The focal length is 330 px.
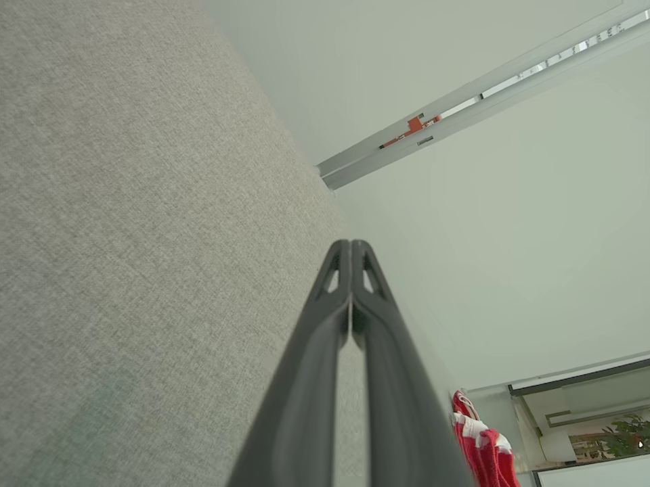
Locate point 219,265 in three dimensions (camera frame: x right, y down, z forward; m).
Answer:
(-0.068, 0.014, 0.219)

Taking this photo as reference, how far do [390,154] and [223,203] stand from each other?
0.563 m

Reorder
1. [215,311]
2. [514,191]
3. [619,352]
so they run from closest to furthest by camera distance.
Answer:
1. [215,311]
2. [514,191]
3. [619,352]

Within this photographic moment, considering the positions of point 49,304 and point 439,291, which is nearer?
point 49,304

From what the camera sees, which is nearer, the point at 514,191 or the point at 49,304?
the point at 49,304

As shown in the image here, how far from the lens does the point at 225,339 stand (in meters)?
0.203

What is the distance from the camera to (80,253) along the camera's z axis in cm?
15.5

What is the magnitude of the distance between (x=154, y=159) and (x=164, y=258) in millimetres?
65

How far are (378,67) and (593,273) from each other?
30.41 inches

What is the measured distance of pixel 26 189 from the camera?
145 millimetres

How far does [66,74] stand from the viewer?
0.177 m

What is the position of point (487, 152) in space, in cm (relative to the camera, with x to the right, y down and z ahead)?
(35.3, -19.8, 69.0)

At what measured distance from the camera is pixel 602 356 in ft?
3.354

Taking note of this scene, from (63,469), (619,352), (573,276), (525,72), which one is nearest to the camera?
(63,469)

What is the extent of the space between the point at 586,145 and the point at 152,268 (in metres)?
0.819

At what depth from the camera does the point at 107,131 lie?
18.7 centimetres

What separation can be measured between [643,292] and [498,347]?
0.425 metres

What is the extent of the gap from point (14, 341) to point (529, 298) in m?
1.067

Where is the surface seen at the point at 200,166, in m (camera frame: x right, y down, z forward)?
(-0.088, -0.055, 0.237)

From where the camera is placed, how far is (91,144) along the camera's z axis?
0.176 metres

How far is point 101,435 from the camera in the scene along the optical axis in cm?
14.0

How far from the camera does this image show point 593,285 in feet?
2.819
